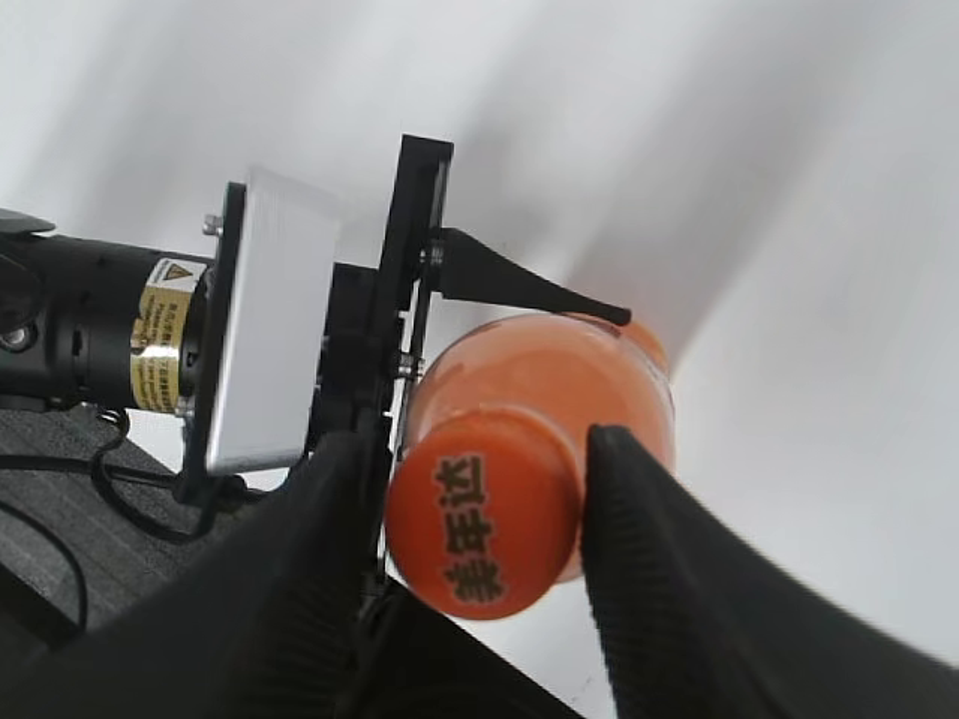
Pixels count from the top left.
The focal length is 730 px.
to reach the label at [174, 277] do the jaws go right?
(a) Yes (b) No
Answer:
(b) No
Robot, how far forward along the tool axis is the label at [174, 277] from your fingertips?
(a) 6.1 centimetres (b) 12.8 centimetres (c) 27.0 centimetres (d) 2.9 centimetres
Answer:
(b) 12.8 centimetres
What distance separates the orange cap at [484, 502] from the camera?
(a) 6.5 centimetres (b) 10.7 centimetres
Answer:
(b) 10.7 centimetres
Tell me the sideways offset of the orange cap at [484, 502] relative to the end effector.
Answer:
Right: 0.1 centimetres.
